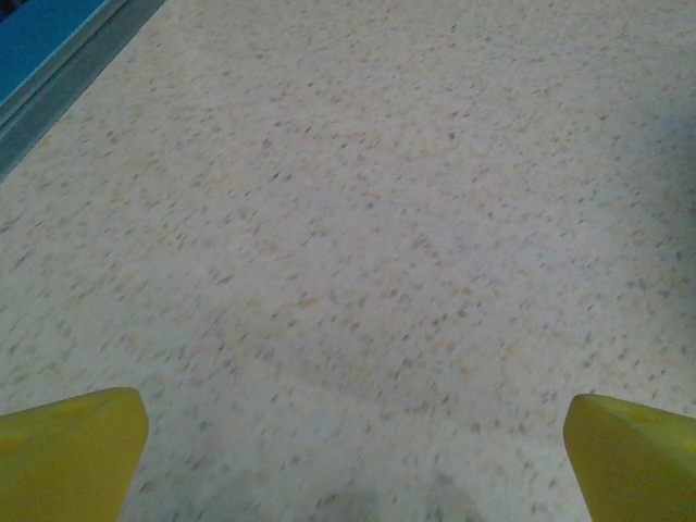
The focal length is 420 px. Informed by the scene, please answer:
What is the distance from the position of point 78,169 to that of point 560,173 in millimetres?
258

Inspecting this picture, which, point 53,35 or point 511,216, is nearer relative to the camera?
point 511,216

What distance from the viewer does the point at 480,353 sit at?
17.3 cm

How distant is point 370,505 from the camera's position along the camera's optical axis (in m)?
0.144

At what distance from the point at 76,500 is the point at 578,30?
37.3cm

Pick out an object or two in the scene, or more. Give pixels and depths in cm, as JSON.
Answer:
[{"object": "blue-edged rail", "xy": [49, 65], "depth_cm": 30.0}]

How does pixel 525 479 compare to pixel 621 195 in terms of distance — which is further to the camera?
pixel 621 195

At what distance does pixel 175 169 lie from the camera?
0.735 feet

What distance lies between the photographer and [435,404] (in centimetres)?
16.2

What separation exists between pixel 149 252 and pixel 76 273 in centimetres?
3.2

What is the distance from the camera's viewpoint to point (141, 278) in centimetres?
18.9

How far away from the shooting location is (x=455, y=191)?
21.8cm

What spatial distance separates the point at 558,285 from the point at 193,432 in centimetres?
16.5

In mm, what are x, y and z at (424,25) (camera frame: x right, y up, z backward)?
(55, 168, -300)

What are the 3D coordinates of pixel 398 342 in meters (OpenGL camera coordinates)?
(0.021, -0.034, -0.175)

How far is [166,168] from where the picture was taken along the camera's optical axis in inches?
8.82

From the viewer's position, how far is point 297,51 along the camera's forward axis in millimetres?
281

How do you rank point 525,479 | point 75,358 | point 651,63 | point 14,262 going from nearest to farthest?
1. point 525,479
2. point 75,358
3. point 14,262
4. point 651,63
